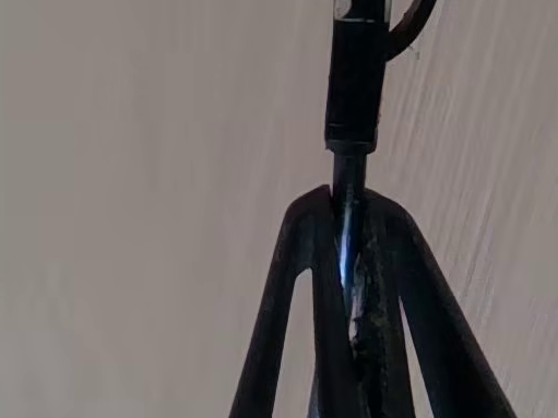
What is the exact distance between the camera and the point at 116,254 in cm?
27.7

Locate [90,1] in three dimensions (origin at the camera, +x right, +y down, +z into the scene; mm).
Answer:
(-73, -80, 277)

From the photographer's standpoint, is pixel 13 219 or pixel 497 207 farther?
pixel 13 219

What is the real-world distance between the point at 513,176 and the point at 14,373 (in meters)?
0.215

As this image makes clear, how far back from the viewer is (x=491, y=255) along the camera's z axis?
0.805ft

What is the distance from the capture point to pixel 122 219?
10.86 inches

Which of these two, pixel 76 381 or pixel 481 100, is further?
pixel 76 381

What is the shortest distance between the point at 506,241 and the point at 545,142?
0.036 metres

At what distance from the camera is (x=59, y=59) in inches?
11.10

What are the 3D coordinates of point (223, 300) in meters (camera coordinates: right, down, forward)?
(-0.021, 0.035, 0.265)

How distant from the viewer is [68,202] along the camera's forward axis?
0.927ft

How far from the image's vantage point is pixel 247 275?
262 millimetres

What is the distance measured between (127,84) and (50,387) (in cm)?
12.8

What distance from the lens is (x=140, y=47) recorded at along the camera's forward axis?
27.2 centimetres

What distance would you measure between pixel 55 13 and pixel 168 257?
4.19 inches

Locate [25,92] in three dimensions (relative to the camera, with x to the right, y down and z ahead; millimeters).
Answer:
(-102, -47, 287)

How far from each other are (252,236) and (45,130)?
96 millimetres

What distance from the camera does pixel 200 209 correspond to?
267 mm

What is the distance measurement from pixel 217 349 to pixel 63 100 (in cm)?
11.5

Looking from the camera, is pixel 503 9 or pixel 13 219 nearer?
pixel 503 9

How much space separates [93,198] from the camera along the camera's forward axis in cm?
27.9
